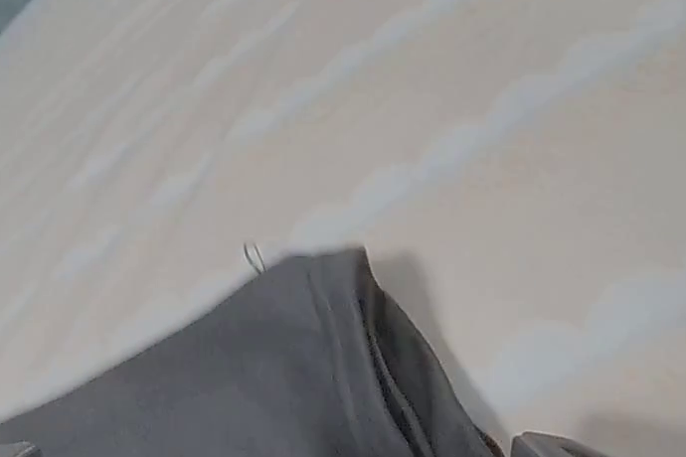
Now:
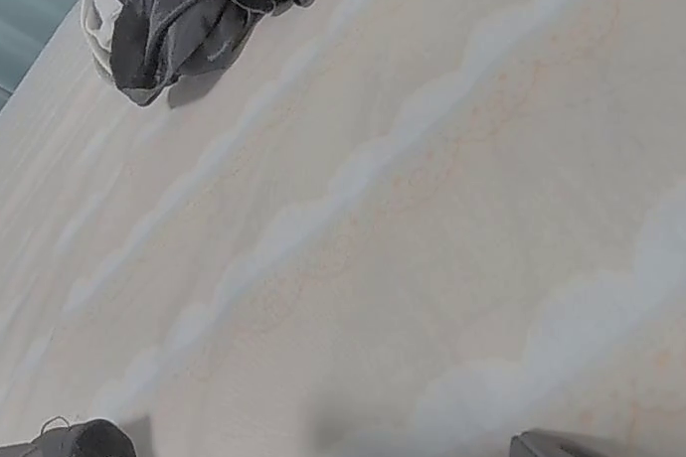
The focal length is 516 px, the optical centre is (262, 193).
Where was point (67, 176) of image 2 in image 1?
[191, 24]
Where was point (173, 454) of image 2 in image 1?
[456, 263]
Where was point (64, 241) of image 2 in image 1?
[203, 81]
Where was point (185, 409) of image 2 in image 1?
[470, 218]
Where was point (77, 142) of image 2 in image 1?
out of view
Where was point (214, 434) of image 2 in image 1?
[522, 237]
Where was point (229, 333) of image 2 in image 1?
[525, 143]
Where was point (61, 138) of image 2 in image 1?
out of view
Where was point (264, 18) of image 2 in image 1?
out of view
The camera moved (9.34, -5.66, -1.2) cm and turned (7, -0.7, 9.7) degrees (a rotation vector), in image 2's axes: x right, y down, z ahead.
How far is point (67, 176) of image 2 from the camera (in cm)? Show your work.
Match in image 1: (191, 24)
Lens distortion: too large to triangulate
Depth by eye ≈ 40.5 cm
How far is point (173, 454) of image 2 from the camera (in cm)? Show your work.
Match in image 1: (456, 263)
Lens distortion: too large to triangulate
Depth by eye ≈ 15.7 cm
